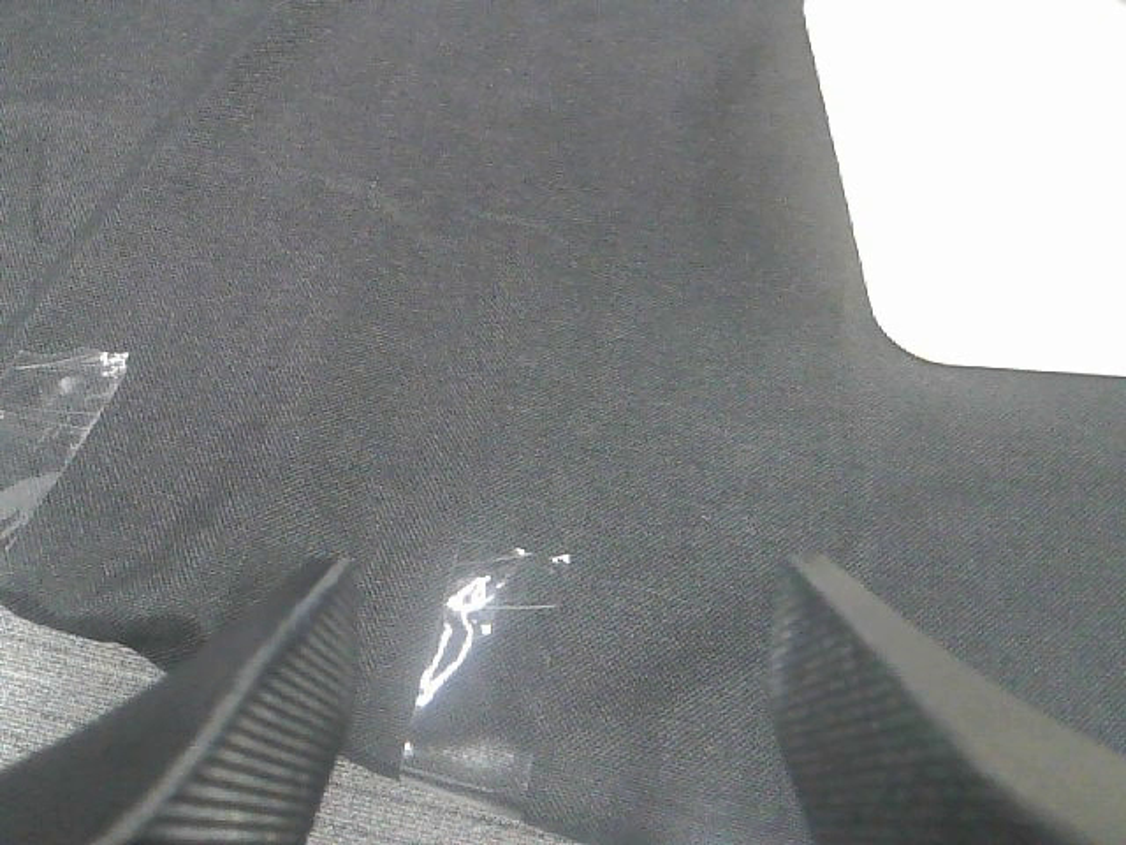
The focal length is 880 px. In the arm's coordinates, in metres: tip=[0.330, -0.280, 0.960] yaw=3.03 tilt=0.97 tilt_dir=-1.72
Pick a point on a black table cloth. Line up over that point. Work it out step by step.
Black table cloth: pixel (530, 264)
Going straight down, the gripper lands: below the image
Error right in the image: about 0.002 m
Error up in the image: about 0.260 m
Image right, in the arm's axes = (cos(yaw), sin(yaw)) = (cos(3.03), sin(3.03)) = (-0.994, 0.111)
Image up, in the arm's axes = (-sin(yaw), cos(yaw)) = (-0.111, -0.994)
Move = error right * image right + error up * image up = 0.002 * (-0.994, 0.111) + 0.260 * (-0.111, -0.994) = (-0.031, -0.258) m
Target = tip + move = (0.330, -0.280) + (-0.031, -0.258) = (0.299, -0.538) m
Distance to move = sqrt((-0.031)^2 + (-0.258)^2) = 0.260 m
Lined up already (within 0.02 m)? 0.260 >= 0.02, so no
